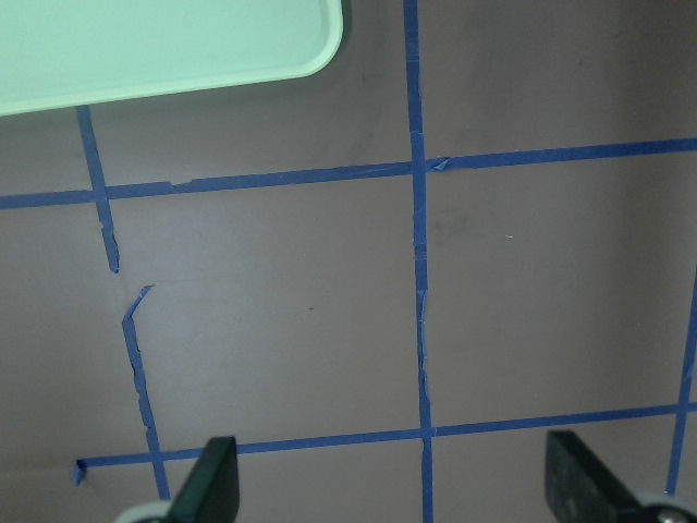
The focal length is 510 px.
The spot at pixel (459, 122) appears at a camera distance of 38.4 cm.
The depth of the spot at pixel (664, 180) is 40.5 cm.
The spot at pixel (408, 352) has a depth from the camera of 43.8 cm.
From where the picture was taken, the spot at pixel (473, 434) is about 46.6 cm away.
